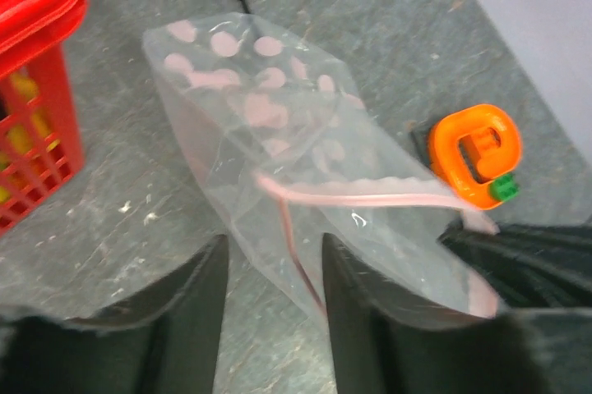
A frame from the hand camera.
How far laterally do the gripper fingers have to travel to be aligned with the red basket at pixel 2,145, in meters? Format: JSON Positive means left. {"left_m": 0.141}
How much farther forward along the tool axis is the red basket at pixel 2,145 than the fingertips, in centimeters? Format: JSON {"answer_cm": 5.7}
